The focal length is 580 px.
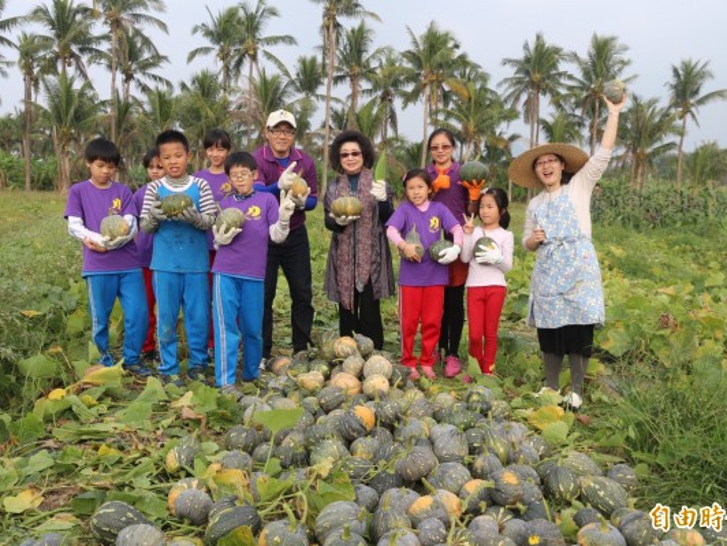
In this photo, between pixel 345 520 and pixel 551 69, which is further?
pixel 551 69

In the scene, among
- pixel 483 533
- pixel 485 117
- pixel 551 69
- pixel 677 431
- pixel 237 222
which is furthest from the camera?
pixel 551 69

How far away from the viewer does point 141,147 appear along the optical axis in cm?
5823

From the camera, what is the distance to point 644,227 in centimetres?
1766

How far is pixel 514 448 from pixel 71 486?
221cm

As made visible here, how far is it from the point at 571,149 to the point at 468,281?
1.32 meters

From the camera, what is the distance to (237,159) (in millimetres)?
4451

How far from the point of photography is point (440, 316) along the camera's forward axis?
497 centimetres

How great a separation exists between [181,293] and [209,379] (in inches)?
28.0

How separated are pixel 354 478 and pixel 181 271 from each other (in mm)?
2331

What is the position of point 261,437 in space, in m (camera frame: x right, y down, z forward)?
(-0.56, 0.90, 3.21)

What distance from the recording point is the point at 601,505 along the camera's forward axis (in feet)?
8.72

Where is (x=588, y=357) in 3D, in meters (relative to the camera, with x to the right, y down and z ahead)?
(1.67, 0.63, 4.34)

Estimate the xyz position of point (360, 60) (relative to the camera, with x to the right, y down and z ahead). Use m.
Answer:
(-0.23, -14.21, 39.19)

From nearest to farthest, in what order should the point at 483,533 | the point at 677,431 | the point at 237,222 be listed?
the point at 483,533 < the point at 677,431 < the point at 237,222

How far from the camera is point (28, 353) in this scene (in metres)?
4.21

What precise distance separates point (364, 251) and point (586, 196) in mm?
1803

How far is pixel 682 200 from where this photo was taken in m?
18.6

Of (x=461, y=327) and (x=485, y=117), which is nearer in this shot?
(x=461, y=327)

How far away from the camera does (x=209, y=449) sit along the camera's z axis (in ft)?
10.1

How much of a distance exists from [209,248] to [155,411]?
1449 mm

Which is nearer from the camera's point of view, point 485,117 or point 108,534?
point 108,534

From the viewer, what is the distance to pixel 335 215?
4761 millimetres
